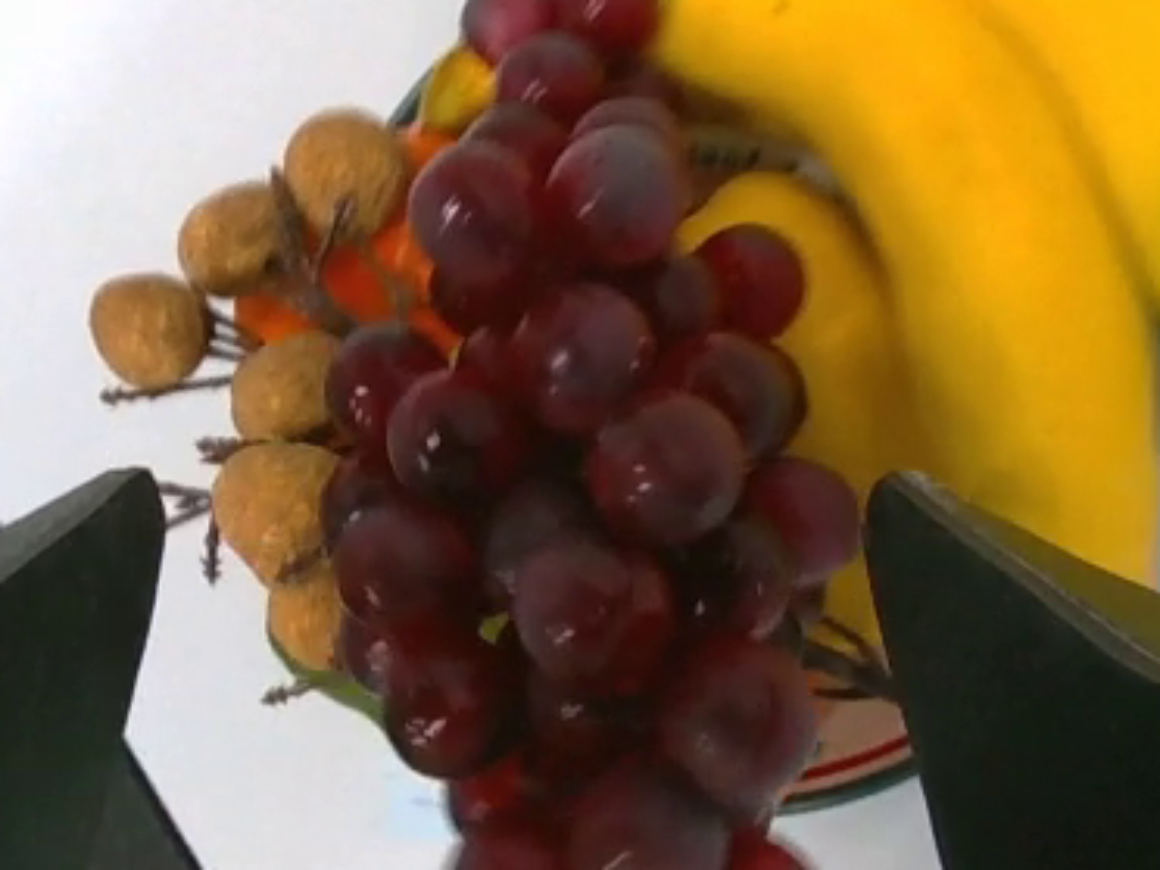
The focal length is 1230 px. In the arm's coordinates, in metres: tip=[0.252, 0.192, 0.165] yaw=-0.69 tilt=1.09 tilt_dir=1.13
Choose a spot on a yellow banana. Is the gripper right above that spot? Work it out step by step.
Yellow banana: at (815, 32)
Going straight down, the gripper lands at: (572, 485)
Offset right in the picture ≈ 0.027 m
Offset up in the picture ≈ 0.079 m
Picture right, in the arm's axes = (cos(yaw), sin(yaw)) = (cos(-0.69), sin(-0.69)) = (0.771, -0.637)
Picture up, in the arm's axes = (-sin(yaw), cos(yaw)) = (0.637, 0.771)
Move = offset right × picture right + offset up × picture up = 0.027 × (0.771, -0.637) + 0.079 × (0.637, 0.771) = (0.071, 0.044) m
Target = tip + move = (0.252, 0.192) + (0.071, 0.044) = (0.323, 0.236) m
Length of the move = √(0.071² + 0.044²) = 0.084 m
Lined up (within 0.02 m)? 0.084 ≥ 0.02, so no
